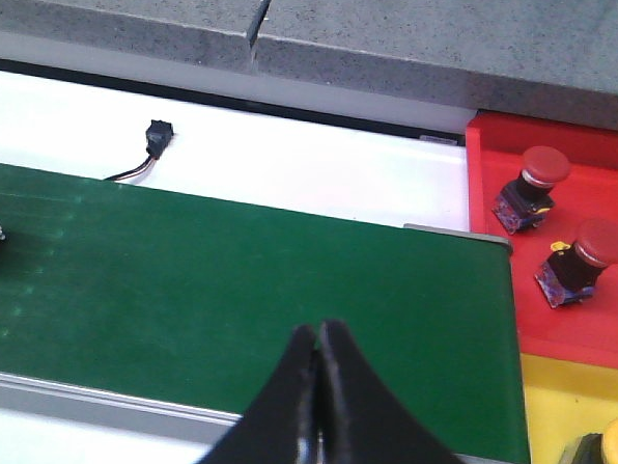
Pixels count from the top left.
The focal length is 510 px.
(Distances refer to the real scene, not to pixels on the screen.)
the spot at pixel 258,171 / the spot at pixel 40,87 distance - 10.0 inches
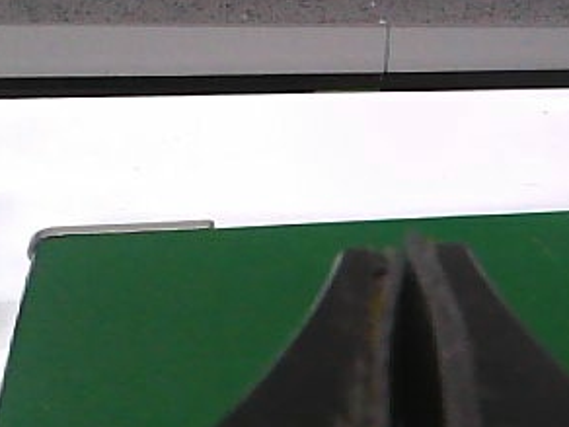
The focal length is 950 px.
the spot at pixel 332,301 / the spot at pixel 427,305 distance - 0.4 inches
